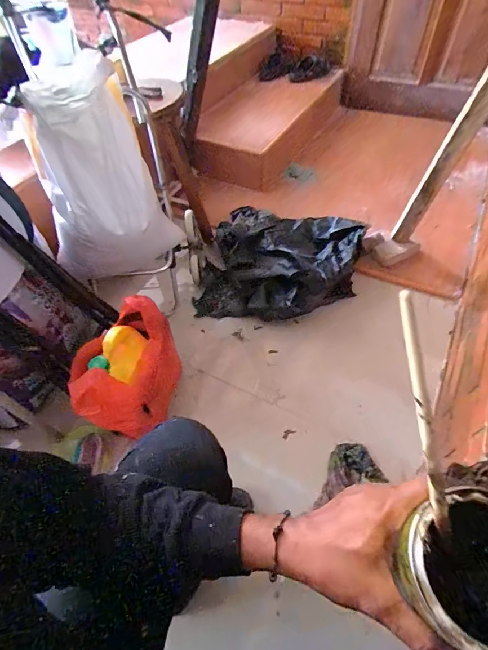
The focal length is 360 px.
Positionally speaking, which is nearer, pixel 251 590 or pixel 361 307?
pixel 251 590

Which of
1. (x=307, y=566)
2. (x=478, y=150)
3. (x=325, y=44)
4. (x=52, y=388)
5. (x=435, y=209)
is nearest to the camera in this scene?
(x=307, y=566)

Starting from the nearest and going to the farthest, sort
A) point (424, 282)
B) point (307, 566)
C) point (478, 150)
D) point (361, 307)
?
1. point (307, 566)
2. point (361, 307)
3. point (424, 282)
4. point (478, 150)

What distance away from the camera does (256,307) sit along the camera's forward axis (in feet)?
3.726

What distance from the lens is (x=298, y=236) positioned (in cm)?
129.5

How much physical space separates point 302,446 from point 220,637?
0.427 metres

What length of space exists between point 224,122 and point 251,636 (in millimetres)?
1818

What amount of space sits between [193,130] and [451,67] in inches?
49.72

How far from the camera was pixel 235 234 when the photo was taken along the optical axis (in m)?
1.279

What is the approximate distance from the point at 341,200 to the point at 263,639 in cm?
174.6

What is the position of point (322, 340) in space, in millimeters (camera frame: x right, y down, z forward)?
(227, 45, 1031)

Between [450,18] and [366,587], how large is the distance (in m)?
2.086

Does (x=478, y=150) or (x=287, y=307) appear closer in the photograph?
(x=287, y=307)

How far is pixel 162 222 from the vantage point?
1039mm

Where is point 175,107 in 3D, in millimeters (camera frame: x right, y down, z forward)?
(-204, -646, 1061)

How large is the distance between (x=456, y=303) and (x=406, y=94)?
1.305 meters

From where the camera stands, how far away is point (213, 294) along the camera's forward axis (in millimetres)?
1191

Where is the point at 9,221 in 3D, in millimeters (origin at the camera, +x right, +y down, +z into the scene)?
(-513, -226, 779)

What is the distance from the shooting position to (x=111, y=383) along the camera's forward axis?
2.371ft

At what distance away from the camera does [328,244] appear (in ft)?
3.972

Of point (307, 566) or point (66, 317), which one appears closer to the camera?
point (307, 566)

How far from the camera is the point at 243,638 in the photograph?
2.222ft

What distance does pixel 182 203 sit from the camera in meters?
1.264
